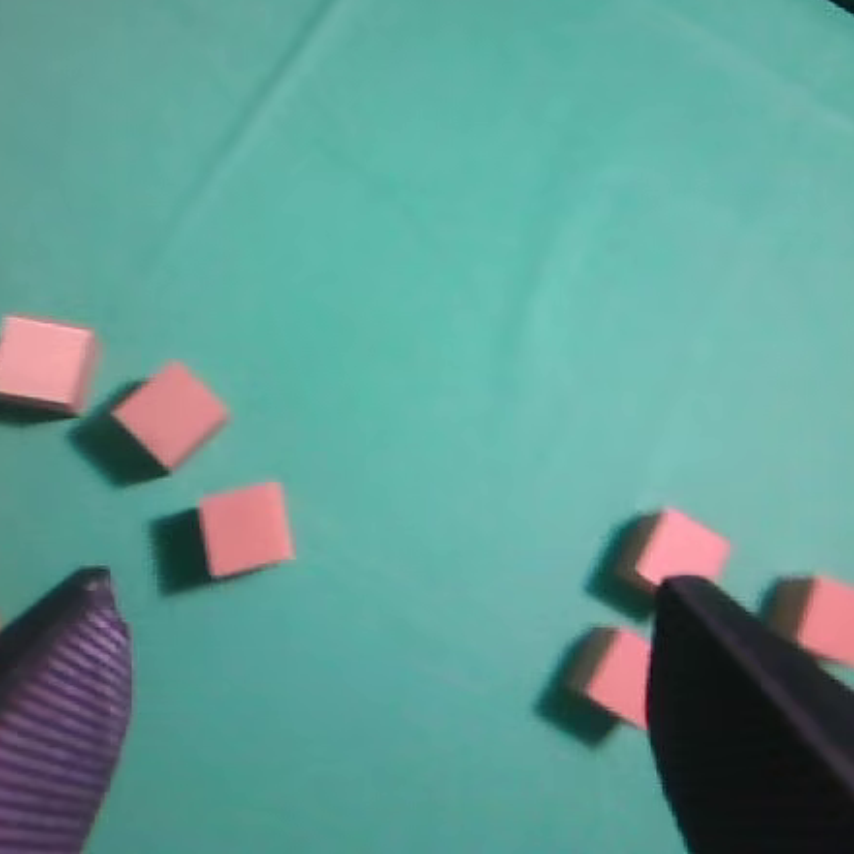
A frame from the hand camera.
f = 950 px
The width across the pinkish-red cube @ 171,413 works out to 3.2 centimetres.
